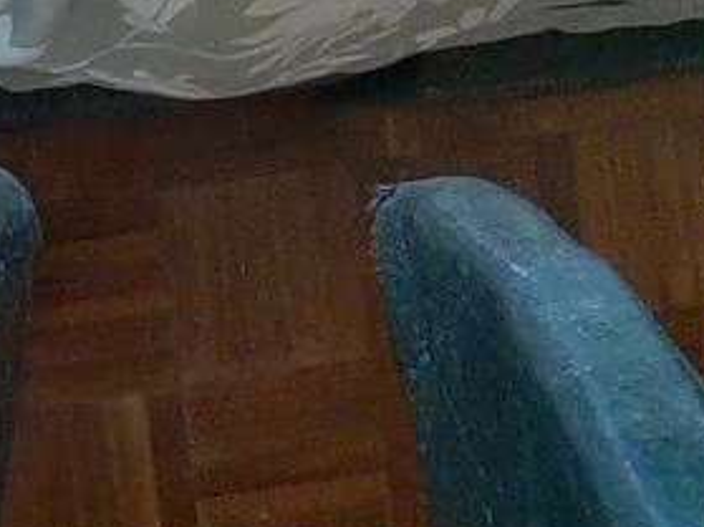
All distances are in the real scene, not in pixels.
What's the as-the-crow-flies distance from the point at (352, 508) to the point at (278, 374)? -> roughly 0.111 m
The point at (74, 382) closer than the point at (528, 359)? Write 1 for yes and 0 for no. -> 0
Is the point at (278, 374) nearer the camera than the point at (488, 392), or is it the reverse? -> That would be the point at (488, 392).
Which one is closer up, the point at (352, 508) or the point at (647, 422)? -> The nearer one is the point at (647, 422).
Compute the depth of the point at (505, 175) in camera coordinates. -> 0.732 m or so.
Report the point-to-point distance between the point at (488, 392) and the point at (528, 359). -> Looks like 0.008 m.
